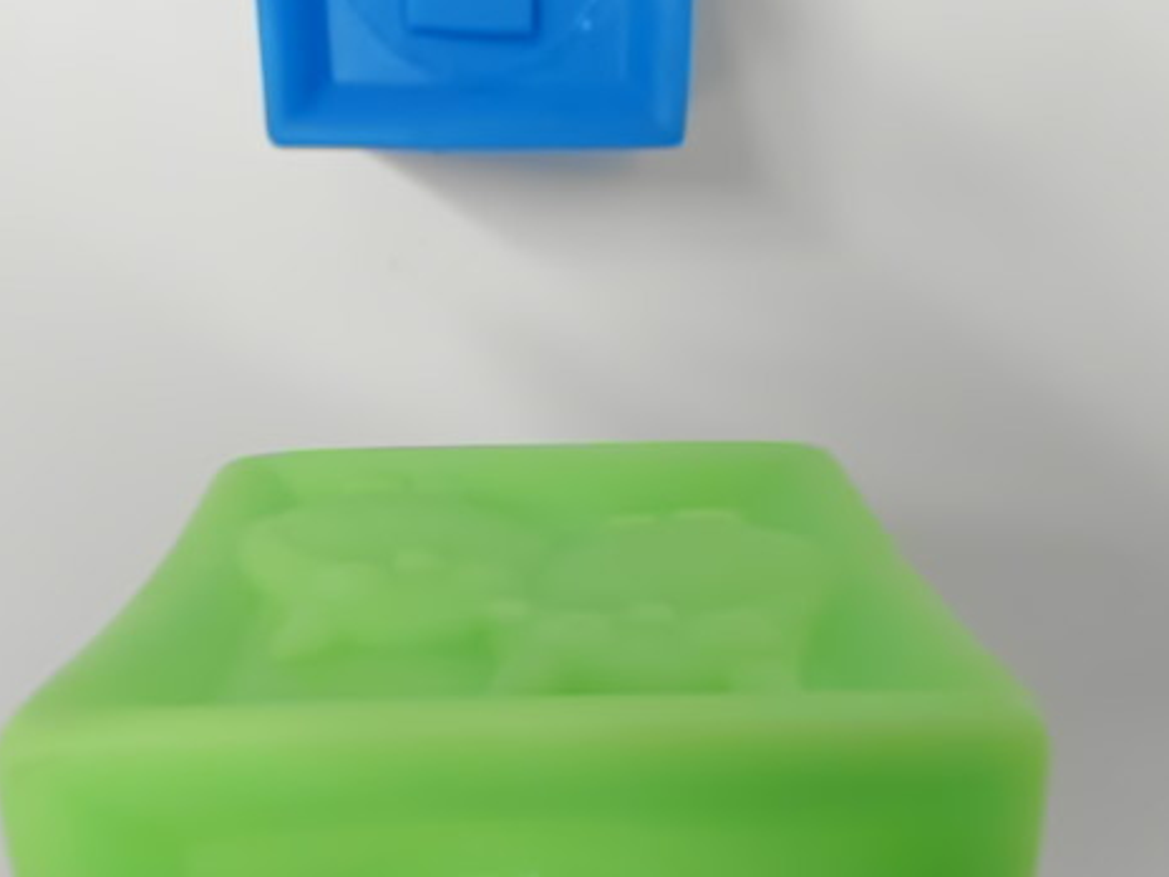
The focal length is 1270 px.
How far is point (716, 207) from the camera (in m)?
0.216
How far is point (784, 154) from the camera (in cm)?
21.4
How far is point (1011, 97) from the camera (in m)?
0.211
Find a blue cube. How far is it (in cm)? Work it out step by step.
Location: (447, 8)
Edges: (260, 8), (689, 8)
Apparent size = 689 - 260 = 429 px
Physical size ≈ 5.3 cm
Depth = focal length * physical size / apparent size = 1270 * 5.3 / 429 = 15.7 cm
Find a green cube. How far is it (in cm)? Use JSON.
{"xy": [593, 762], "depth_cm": 6.9}
